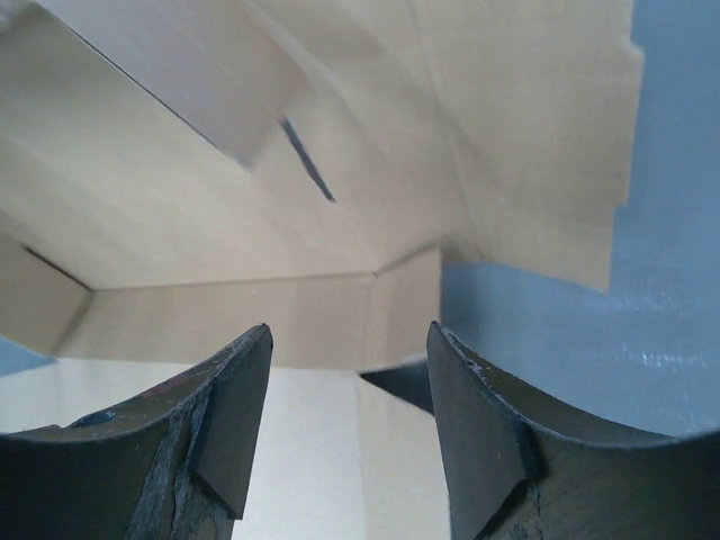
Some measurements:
camera proximity pixel column 316, row 444 vs pixel column 308, row 210: Pixel column 308, row 210
pixel column 261, row 455 camera distance: 290 millimetres
camera range gap pixel column 358, row 384 over pixel column 574, row 396: 43 millimetres
pixel column 316, row 444 to pixel column 90, row 223 dist: 204 millimetres
greater camera distance (pixel column 287, row 173, pixel column 90, row 223): Pixel column 90, row 223
pixel column 261, row 455 to pixel column 308, row 210 straight line: 167 millimetres
